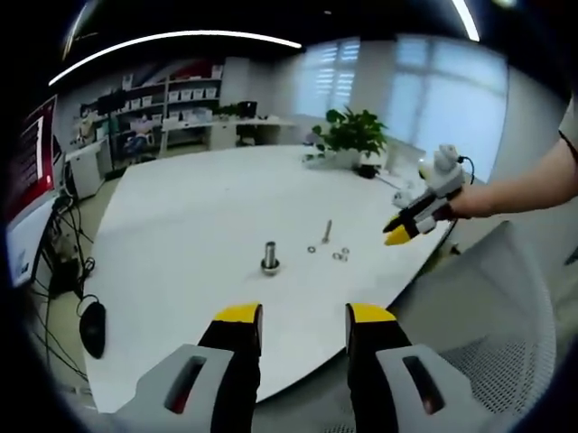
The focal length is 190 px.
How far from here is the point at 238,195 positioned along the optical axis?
23.81 inches

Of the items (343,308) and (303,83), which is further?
(303,83)

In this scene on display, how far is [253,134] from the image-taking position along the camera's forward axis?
12.513 ft

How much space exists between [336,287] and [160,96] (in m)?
5.664

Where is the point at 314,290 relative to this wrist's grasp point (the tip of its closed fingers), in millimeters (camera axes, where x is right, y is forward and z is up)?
(26, 216, -82)

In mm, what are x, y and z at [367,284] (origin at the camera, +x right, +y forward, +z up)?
(135, 368, -135)

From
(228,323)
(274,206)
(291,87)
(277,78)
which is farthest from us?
(277,78)

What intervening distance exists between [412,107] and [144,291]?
2.957m

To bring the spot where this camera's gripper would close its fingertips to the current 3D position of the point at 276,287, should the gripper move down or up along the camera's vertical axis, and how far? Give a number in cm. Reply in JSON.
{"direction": "down", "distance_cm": 7.3}

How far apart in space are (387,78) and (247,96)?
3.942 meters

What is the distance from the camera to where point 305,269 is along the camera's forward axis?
1.263ft

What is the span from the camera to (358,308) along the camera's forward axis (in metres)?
0.094

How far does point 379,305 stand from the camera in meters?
0.323

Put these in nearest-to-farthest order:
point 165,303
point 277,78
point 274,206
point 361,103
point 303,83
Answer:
point 165,303 → point 274,206 → point 361,103 → point 303,83 → point 277,78

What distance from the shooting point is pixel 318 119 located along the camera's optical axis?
3.316m

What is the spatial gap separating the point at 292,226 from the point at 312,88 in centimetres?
390.2

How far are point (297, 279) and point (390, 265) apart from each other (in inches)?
9.22

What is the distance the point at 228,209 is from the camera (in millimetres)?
525

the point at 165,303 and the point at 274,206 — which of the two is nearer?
the point at 165,303

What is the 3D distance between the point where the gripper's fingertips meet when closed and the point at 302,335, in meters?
0.190

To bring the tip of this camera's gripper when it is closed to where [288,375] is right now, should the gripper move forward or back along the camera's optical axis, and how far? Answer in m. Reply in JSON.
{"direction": "forward", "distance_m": 0.077}

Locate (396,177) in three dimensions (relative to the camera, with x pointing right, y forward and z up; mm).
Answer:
(600, 1104, 275)

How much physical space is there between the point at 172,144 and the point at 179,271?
502.4cm

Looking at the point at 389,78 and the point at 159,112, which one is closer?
the point at 389,78

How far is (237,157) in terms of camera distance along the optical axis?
0.967 metres

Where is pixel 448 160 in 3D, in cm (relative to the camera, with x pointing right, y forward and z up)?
(22.2, 21.9, 9.1)

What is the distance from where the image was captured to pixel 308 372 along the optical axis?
0.209 m
